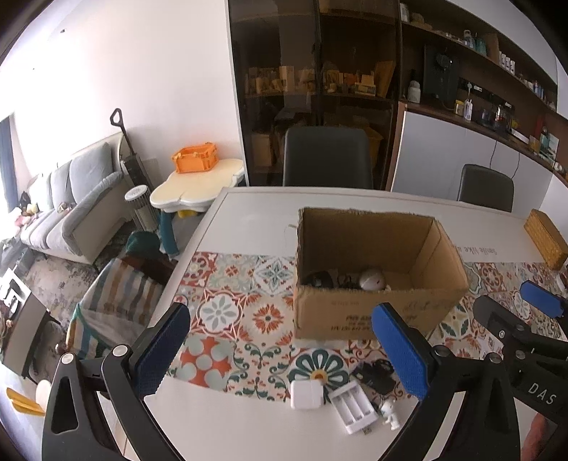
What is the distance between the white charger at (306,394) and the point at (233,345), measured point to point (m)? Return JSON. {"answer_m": 0.148}
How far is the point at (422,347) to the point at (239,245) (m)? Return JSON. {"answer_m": 0.470}
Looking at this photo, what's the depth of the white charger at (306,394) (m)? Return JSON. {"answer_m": 0.235}
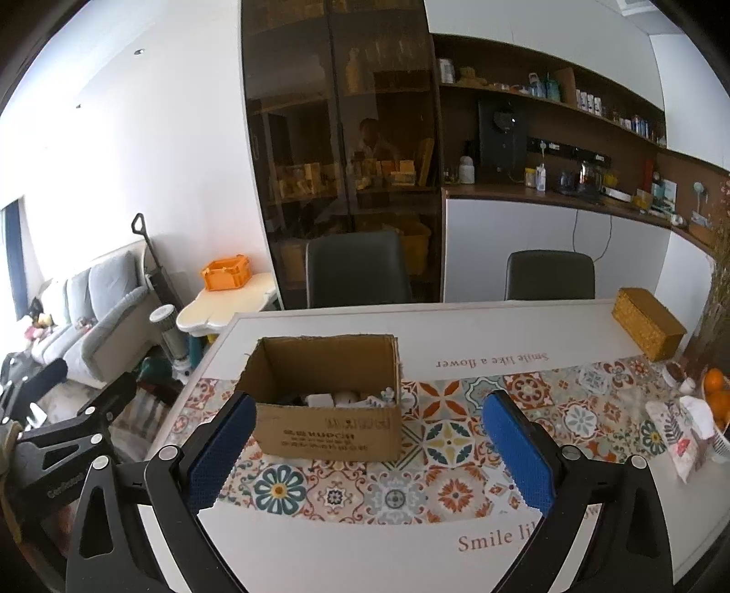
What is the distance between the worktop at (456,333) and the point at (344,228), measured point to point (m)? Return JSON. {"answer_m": 0.913}
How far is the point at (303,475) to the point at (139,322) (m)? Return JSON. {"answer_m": 1.995}
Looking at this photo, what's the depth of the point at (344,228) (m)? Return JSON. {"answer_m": 1.377}
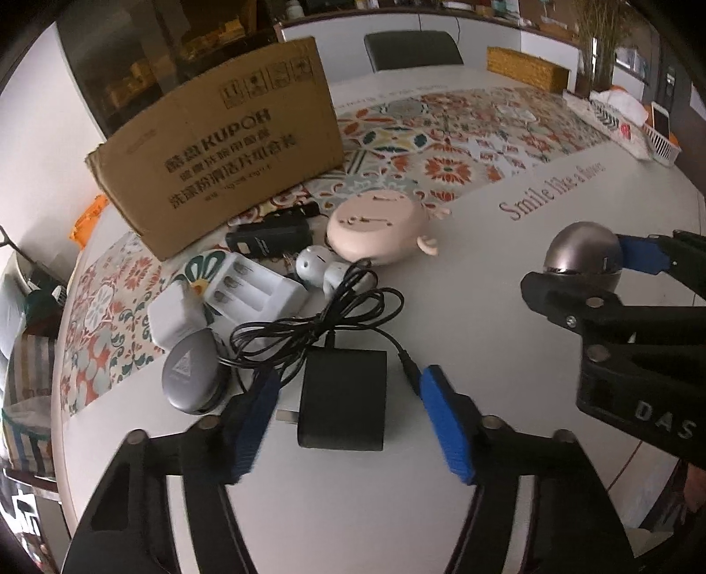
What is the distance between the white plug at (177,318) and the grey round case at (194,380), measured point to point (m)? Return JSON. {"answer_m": 0.054}
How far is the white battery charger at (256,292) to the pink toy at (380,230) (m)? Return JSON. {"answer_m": 0.098}
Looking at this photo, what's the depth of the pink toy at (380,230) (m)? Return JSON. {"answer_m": 0.163}
